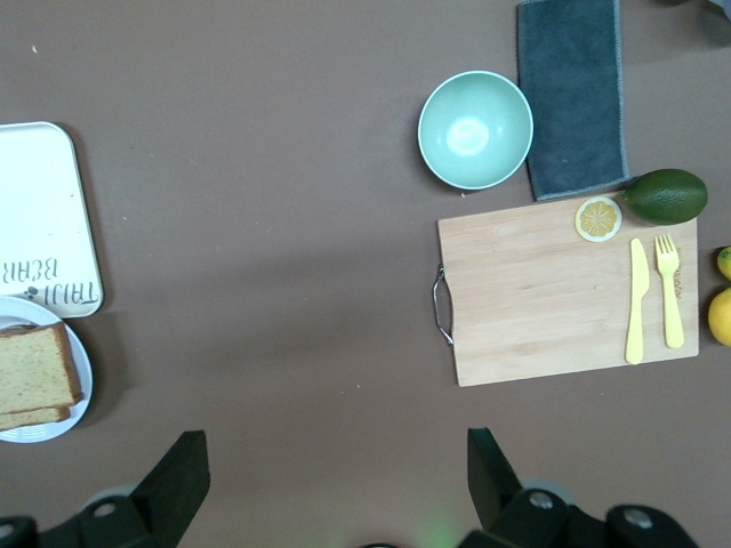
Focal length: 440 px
Query: For my depth test, please say which of the surface at column 219, row 17 and the surface at column 144, row 524 is the farther object. Format: JSON
Result: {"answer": "surface at column 219, row 17"}
Query: For my depth test, please say which of the surface at column 79, row 376 and the surface at column 501, row 462 is the farther object. Format: JSON
Result: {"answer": "surface at column 79, row 376"}
Query: Range to the surface at column 65, row 88 (m)? Round it. Format: JSON
Result: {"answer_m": 0.57}
Query: From where this photo was taken, how far away is the surface at column 442, row 351 (m)? Round it. Format: JSON
Result: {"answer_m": 0.62}
Query: How far is the surface at column 604, row 93 from me, looking through this camera (m)? Round it. Format: JSON
Result: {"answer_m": 0.54}
